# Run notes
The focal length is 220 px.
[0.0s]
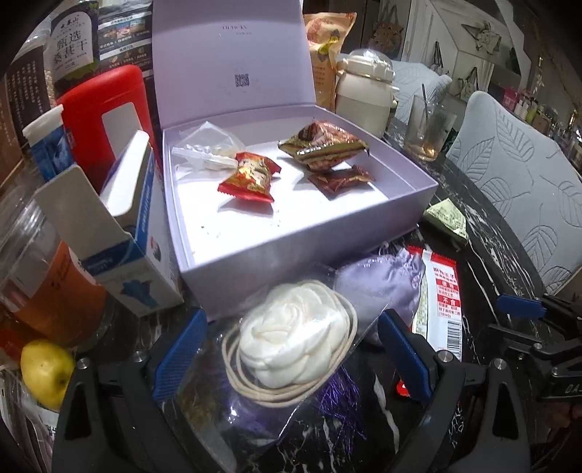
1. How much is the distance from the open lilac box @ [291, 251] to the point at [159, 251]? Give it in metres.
0.081
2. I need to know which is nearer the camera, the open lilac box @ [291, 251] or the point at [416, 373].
point at [416, 373]
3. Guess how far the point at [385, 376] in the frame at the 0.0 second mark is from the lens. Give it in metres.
0.121
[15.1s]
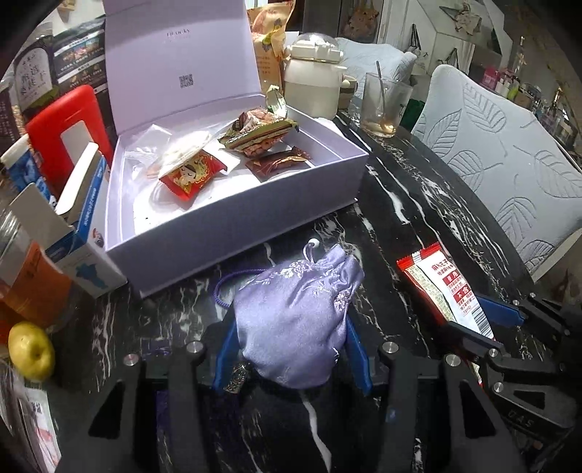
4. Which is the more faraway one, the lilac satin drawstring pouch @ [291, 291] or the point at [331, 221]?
point at [331, 221]
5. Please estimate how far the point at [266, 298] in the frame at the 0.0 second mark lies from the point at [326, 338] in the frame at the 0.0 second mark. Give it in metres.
0.044
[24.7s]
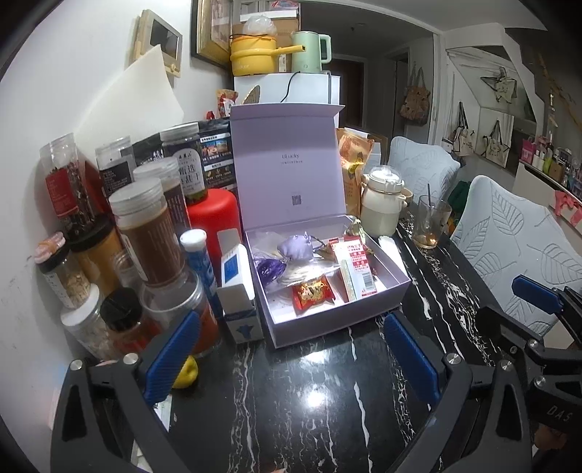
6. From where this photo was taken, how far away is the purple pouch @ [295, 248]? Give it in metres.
0.374
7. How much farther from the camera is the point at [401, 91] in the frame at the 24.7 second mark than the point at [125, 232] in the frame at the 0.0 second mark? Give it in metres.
2.121
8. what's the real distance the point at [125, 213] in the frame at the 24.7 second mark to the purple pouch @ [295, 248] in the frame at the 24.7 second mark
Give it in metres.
0.266
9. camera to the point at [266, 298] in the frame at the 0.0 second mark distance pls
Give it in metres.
0.134
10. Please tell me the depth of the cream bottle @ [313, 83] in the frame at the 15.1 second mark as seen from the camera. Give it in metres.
0.272
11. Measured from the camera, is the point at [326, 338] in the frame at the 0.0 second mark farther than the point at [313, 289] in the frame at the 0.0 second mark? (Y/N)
N
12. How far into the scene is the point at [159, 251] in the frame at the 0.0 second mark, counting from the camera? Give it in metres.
0.120
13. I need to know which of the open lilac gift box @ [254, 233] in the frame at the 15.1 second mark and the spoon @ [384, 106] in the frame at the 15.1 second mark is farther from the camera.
spoon
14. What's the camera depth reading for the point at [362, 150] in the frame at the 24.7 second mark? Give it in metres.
0.425
